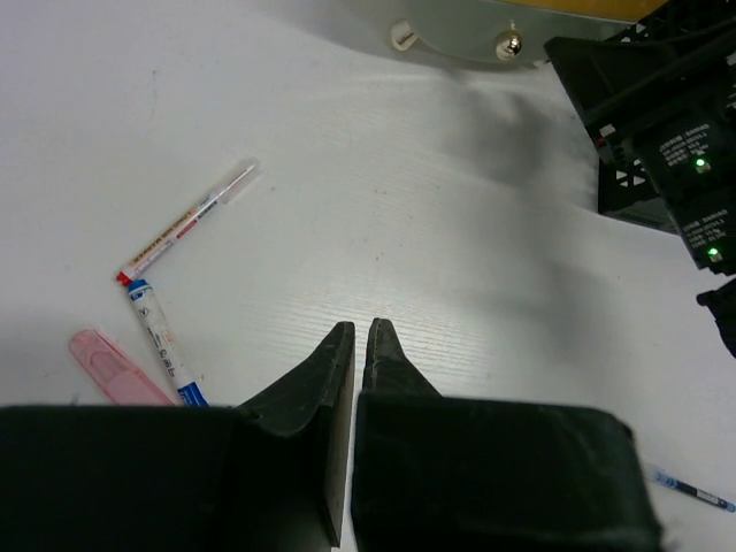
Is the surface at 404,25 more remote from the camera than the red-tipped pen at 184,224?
Yes

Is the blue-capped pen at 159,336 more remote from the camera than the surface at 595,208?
No

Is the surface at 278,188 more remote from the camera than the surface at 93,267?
Yes

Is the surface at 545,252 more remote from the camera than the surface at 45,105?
Yes

